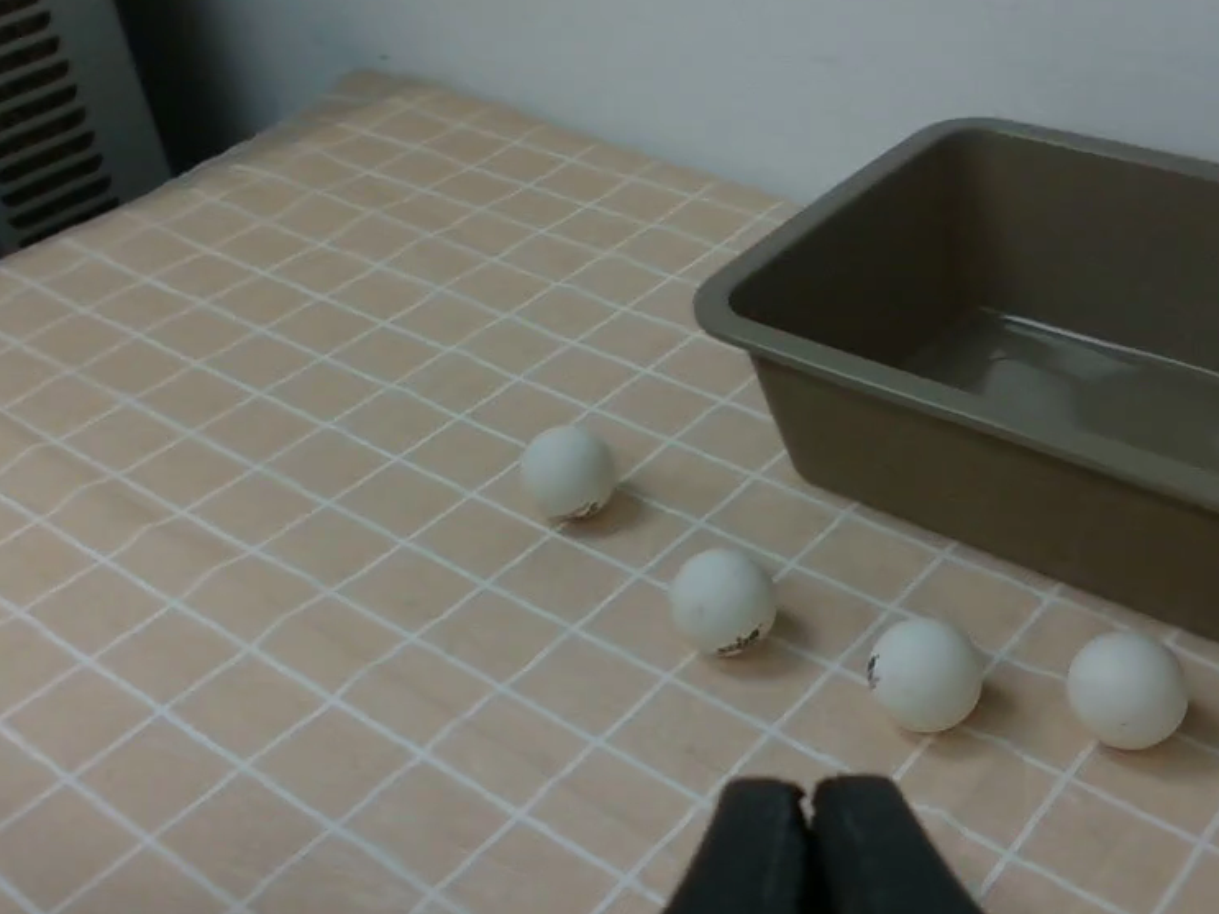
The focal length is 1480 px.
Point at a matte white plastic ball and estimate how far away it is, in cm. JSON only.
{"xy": [1129, 693], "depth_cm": 49.2}
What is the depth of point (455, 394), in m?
0.715
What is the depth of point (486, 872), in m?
0.487
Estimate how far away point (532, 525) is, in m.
0.631
